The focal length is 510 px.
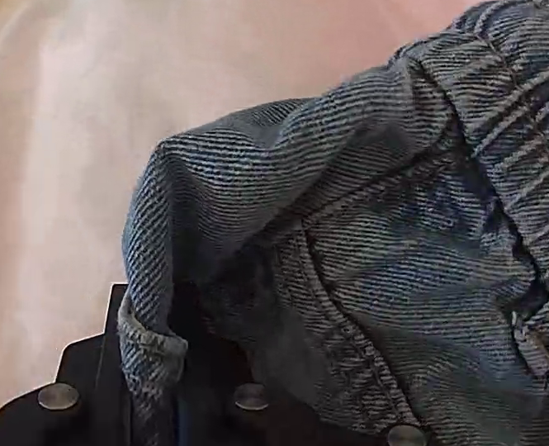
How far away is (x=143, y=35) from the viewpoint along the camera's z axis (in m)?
0.19

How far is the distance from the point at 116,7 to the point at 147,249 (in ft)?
0.50

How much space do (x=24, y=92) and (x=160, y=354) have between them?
0.16m

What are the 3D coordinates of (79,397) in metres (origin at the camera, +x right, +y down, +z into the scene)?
(-0.031, 0.030, 0.076)

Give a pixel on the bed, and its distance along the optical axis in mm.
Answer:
(53, 40), 199 mm

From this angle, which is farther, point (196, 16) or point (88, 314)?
point (196, 16)

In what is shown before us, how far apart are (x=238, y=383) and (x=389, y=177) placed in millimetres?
51

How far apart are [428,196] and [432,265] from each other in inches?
0.57

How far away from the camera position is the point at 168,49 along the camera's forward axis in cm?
18.3

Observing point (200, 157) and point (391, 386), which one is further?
point (391, 386)

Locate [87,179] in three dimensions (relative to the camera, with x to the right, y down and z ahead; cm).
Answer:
(-6.7, -1.5, 17.2)

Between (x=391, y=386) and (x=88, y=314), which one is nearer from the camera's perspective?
(x=391, y=386)

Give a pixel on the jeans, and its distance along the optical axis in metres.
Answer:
(451,238), 0.105 metres

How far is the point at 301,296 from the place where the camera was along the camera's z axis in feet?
0.37

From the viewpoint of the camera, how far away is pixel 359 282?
0.357ft

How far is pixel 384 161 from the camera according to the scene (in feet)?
0.34

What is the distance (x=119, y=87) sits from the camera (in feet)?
0.59

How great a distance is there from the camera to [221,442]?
0.08 m

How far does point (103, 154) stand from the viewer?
0.569 feet
